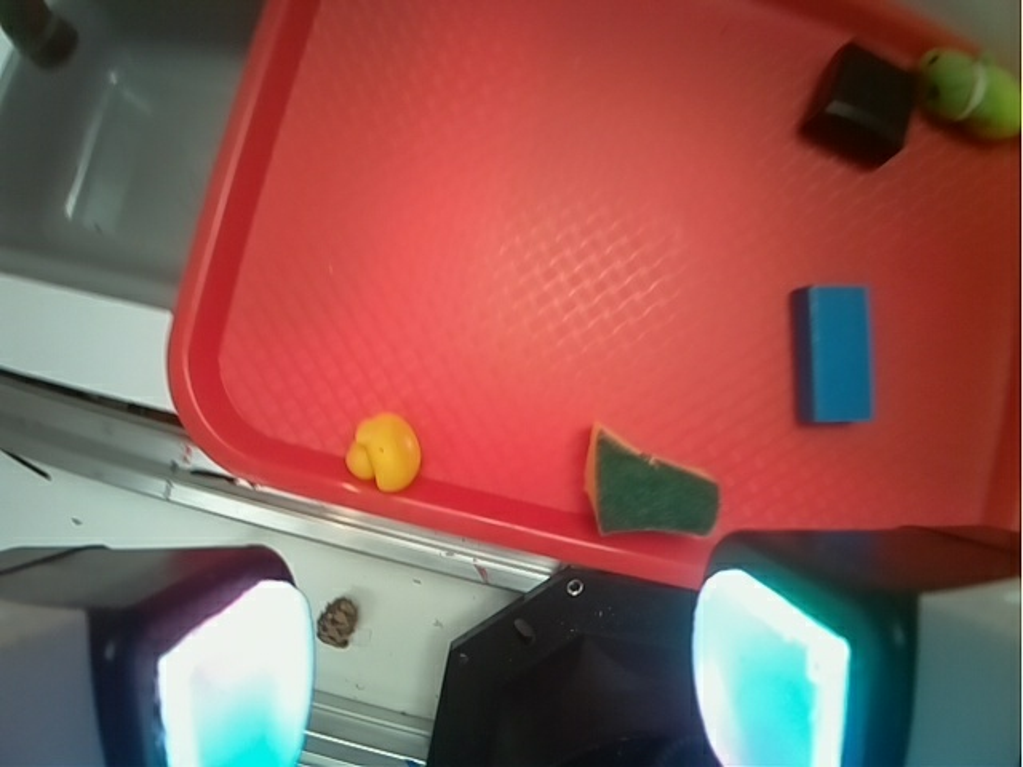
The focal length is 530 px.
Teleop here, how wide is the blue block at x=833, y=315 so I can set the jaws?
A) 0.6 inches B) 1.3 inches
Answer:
B) 1.3 inches
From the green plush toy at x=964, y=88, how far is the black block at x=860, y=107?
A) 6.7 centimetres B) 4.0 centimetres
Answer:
A) 6.7 centimetres
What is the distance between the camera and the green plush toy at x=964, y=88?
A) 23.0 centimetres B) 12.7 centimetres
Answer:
A) 23.0 centimetres
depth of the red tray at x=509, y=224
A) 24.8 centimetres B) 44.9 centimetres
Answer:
A) 24.8 centimetres
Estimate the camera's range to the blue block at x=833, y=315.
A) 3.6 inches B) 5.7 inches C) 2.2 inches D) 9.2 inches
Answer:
D) 9.2 inches
